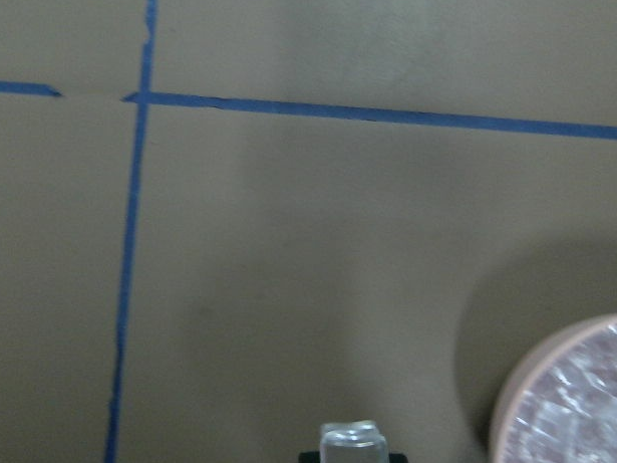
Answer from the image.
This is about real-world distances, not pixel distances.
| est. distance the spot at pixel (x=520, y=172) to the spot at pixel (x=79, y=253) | 36.9 cm |
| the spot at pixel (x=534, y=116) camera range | 36.2 cm |
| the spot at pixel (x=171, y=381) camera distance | 38.9 cm |
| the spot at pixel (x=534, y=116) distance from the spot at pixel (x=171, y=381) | 36.4 cm |
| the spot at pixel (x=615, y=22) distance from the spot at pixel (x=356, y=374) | 34.3 cm |
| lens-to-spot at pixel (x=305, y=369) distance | 37.8 cm |
